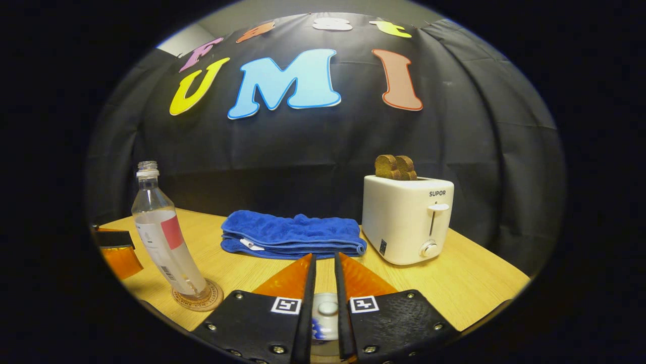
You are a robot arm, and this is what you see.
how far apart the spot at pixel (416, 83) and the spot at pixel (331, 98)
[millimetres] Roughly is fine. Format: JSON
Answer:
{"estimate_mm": 346}
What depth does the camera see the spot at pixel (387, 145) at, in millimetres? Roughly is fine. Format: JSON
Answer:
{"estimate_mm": 428}
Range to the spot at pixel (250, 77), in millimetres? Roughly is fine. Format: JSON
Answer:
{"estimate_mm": 394}
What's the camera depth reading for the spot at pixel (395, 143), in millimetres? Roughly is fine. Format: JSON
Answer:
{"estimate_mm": 427}
